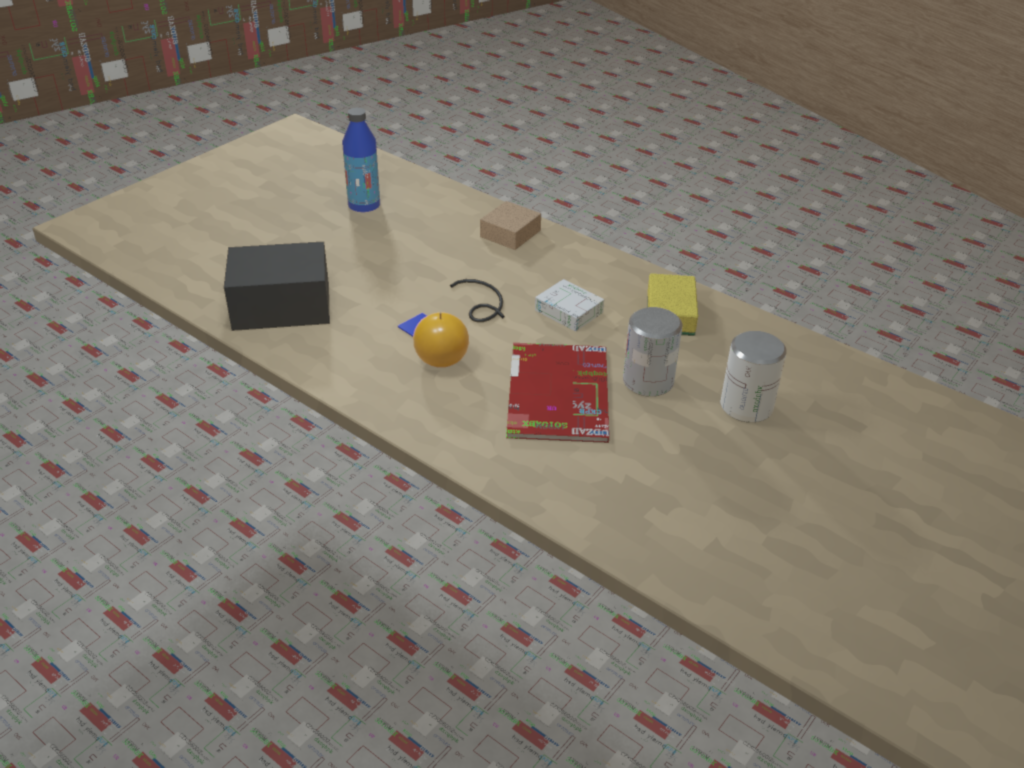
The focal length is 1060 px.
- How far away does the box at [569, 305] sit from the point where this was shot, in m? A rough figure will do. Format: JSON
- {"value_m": 1.6}
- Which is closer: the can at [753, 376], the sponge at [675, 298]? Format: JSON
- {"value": "can"}
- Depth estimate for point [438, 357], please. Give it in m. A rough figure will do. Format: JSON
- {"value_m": 1.5}
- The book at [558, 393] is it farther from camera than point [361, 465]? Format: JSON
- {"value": false}
